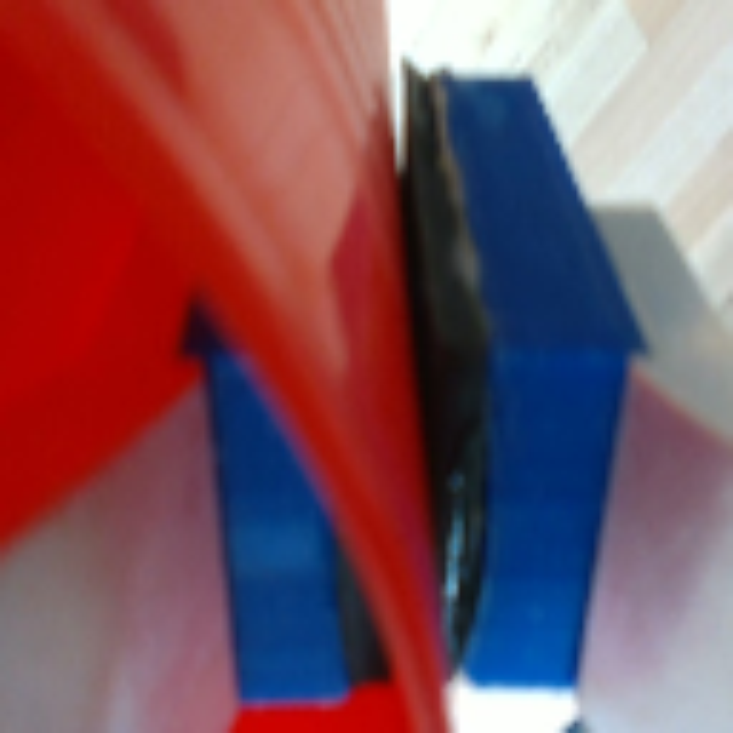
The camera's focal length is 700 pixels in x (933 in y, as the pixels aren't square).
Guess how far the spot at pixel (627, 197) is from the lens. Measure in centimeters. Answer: 40.4 cm
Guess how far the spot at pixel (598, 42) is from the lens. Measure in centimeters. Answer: 36.0 cm
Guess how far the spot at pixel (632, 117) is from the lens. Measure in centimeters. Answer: 38.2 cm
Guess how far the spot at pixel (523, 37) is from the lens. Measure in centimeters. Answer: 35.4 cm
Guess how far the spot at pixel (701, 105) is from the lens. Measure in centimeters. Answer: 38.3 cm
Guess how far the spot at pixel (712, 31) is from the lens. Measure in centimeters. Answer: 36.4 cm
